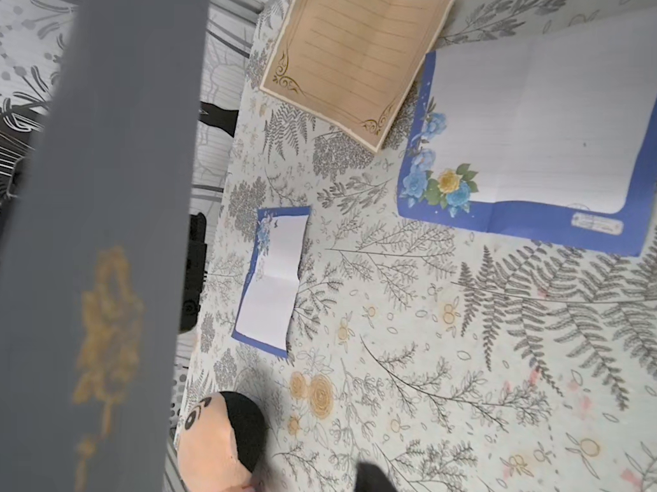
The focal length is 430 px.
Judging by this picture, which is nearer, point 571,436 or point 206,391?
point 571,436

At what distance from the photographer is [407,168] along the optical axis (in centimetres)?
37.6

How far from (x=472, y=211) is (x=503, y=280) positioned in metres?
0.054

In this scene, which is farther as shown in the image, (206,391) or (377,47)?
(206,391)

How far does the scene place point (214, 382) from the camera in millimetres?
622

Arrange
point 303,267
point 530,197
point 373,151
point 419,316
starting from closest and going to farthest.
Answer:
point 530,197
point 419,316
point 373,151
point 303,267

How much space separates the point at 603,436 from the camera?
256mm

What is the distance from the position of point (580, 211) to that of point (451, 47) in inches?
6.38

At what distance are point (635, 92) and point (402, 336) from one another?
208 millimetres

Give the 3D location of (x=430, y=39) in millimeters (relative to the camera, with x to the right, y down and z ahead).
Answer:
(84, -167, 392)

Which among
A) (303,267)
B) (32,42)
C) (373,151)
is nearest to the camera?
(373,151)

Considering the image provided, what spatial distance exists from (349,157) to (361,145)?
0.058 ft

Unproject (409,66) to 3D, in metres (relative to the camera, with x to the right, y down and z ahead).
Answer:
(0.069, -0.152, 0.408)

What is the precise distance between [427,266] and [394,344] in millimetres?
67

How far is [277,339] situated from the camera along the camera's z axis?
499 millimetres

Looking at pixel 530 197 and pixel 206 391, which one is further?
pixel 206 391

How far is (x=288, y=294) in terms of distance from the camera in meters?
0.505

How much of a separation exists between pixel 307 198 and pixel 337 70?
0.437 ft

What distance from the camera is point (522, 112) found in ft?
1.032

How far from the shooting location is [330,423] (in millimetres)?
418

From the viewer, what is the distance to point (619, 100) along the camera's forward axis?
27.4 cm

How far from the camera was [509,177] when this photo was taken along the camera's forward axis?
317 mm

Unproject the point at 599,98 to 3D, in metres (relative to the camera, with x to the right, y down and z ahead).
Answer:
(0.154, -0.081, 0.283)
